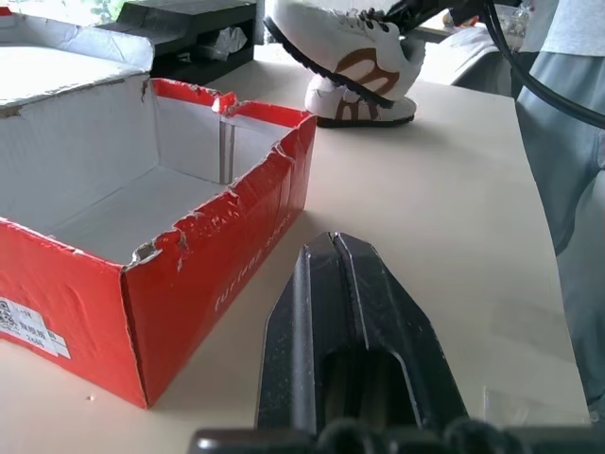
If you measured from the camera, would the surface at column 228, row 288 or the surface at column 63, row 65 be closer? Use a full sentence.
In the depth comparison of the surface at column 228, row 288 and the surface at column 63, row 65, the closer one is the surface at column 228, row 288.
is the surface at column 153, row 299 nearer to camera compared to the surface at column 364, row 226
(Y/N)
Y
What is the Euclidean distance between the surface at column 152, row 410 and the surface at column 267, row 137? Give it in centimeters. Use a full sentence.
The surface at column 267, row 137 lies at a distance from the surface at column 152, row 410 of about 15.6 cm.
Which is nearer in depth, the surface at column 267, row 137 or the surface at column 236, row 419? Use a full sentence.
Weighing the surface at column 267, row 137 against the surface at column 236, row 419 for camera distance, the nearer is the surface at column 236, row 419.
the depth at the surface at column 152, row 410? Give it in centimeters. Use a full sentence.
The range from the camera to the surface at column 152, row 410 is 12.6 cm.
